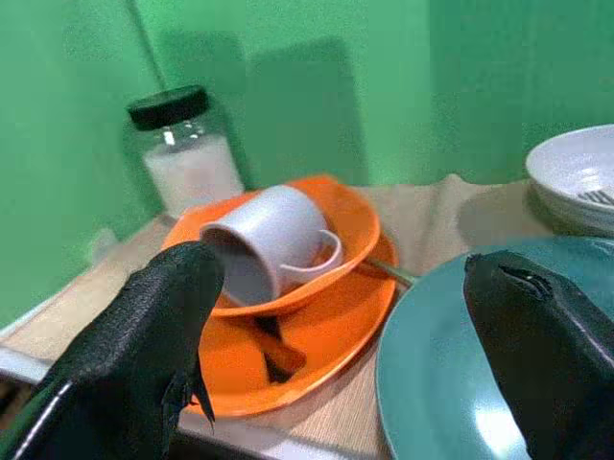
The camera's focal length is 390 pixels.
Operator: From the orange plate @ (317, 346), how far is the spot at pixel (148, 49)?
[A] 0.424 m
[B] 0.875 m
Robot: A
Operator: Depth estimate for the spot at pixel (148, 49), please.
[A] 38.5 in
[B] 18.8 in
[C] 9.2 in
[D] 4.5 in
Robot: B
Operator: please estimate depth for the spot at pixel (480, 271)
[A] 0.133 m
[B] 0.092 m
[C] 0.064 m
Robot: B
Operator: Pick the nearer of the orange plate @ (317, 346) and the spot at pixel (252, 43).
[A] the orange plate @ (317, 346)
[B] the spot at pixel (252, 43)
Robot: A
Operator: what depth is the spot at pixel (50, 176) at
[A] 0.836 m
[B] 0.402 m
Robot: B
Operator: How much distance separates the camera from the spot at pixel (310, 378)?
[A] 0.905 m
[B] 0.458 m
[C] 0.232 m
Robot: C
